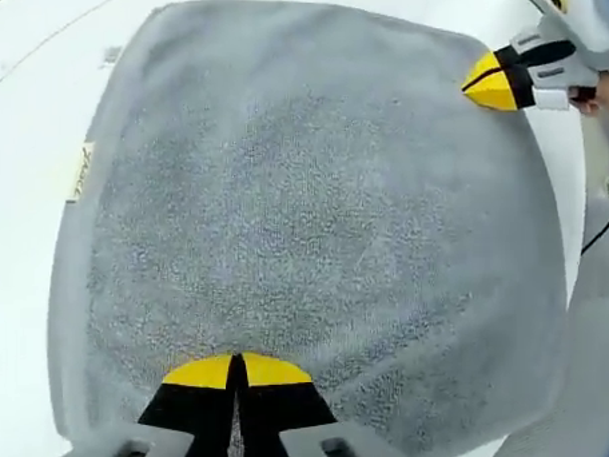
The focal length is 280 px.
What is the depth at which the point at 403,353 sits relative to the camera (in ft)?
0.411

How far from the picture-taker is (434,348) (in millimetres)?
128

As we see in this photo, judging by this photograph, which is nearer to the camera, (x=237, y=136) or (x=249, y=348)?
(x=249, y=348)

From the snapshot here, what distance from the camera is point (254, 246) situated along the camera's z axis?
0.128m

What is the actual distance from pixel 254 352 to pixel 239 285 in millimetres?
31

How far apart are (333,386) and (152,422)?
0.280 ft

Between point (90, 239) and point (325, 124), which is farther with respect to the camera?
point (325, 124)

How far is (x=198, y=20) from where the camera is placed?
17.1cm

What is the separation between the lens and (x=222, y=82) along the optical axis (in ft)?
0.503

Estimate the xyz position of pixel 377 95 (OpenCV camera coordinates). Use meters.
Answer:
(0.051, -0.085, 0.167)

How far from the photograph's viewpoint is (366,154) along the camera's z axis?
5.94 inches

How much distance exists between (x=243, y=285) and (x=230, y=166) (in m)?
0.059

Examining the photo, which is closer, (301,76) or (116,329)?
(116,329)

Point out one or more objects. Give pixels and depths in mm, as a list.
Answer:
- small label (80,173): 126 mm
- grey towel (298,195): 137 mm

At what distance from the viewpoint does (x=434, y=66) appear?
0.628 ft

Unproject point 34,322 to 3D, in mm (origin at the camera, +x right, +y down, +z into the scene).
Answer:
(-148, 56, 97)

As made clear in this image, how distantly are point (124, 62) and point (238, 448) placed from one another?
255 millimetres

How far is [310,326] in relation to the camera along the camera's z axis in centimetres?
12.2
